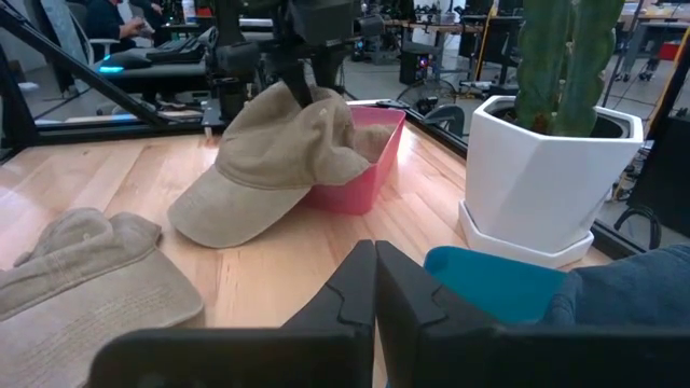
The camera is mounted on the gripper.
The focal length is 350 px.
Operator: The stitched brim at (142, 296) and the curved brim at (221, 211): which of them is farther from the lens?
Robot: curved brim
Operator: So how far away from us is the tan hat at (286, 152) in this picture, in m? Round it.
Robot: 0.35
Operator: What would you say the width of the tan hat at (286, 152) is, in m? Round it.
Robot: 0.12
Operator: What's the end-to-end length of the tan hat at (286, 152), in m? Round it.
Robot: 0.23
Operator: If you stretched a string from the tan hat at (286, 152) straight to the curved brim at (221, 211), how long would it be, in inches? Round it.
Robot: 4
